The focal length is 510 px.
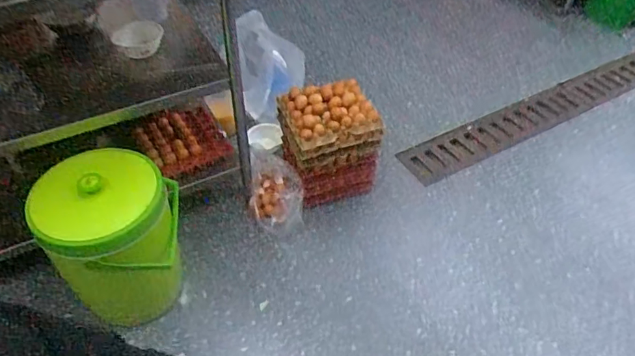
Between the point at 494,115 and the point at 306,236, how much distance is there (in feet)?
3.27

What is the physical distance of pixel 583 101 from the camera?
213.7 centimetres

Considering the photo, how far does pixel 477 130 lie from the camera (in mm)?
2006

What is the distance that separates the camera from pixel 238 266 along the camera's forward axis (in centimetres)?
165.8

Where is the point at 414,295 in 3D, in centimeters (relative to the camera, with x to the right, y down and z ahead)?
(30.6, 36.9, 159.8)

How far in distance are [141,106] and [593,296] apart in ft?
4.72

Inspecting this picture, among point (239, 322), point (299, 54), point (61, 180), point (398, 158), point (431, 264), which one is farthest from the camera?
point (299, 54)

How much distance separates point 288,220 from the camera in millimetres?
1707

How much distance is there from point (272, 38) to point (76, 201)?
121.7 centimetres

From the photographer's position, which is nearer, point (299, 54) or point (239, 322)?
point (239, 322)

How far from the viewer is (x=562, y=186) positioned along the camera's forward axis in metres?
1.87

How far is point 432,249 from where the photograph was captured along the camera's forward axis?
1721mm

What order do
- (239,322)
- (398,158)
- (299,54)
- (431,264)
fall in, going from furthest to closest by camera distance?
(299,54) > (398,158) > (431,264) > (239,322)

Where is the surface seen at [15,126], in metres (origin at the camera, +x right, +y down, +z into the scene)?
(-0.754, -0.129, 1.269)

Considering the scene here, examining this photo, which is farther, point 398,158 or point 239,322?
point 398,158

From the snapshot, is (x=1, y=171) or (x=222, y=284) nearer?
(x=1, y=171)

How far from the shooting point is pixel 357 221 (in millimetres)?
1735

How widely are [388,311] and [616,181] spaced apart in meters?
1.04

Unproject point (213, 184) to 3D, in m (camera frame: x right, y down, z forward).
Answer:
(-0.364, 0.024, 1.774)

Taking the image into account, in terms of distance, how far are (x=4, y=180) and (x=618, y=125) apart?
7.077 ft

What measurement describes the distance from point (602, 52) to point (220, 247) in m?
2.07

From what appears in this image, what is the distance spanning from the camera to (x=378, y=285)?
63.40 inches

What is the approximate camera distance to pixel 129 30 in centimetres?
136.8
